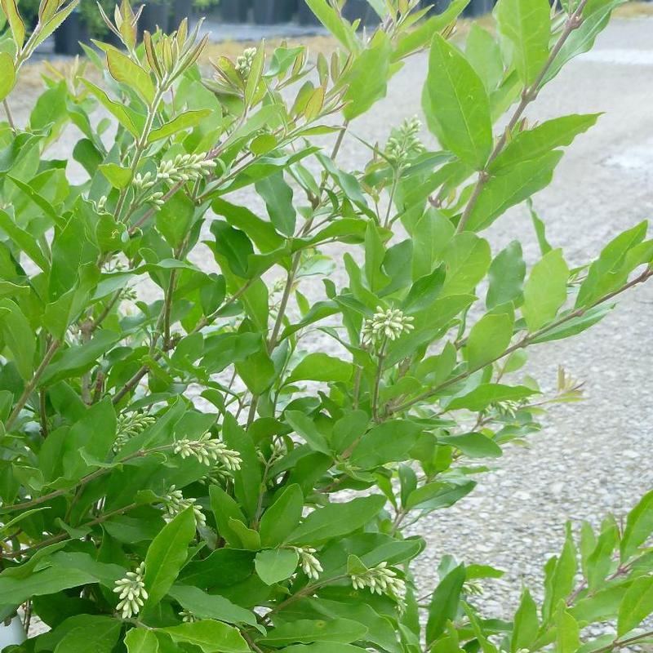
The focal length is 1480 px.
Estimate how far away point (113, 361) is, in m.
0.69
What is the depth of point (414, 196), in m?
0.69
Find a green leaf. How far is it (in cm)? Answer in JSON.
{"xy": [458, 104], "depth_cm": 64.8}
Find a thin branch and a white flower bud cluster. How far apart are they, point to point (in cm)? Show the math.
Thin branch: pixel (32, 384), depth: about 61.2 cm
White flower bud cluster: pixel (208, 451), depth: about 61.2 cm
Difference in the image plane: about 7.8 cm
Depth difference = 61.2 - 61.2 = 0.0 cm
Straight-line distance = sqrt(difference in the image plane^2 + depth difference^2) = sqrt(7.8^2 + 0.0^2) = 7.8 cm
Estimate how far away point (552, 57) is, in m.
0.65
